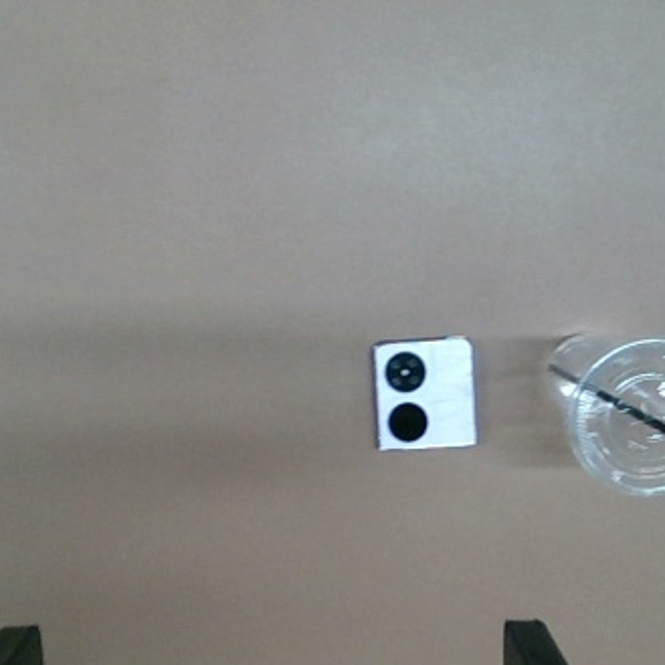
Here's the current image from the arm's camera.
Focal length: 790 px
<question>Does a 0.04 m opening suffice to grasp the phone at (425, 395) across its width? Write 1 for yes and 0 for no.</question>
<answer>0</answer>
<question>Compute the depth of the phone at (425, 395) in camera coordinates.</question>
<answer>60.1 cm.</answer>
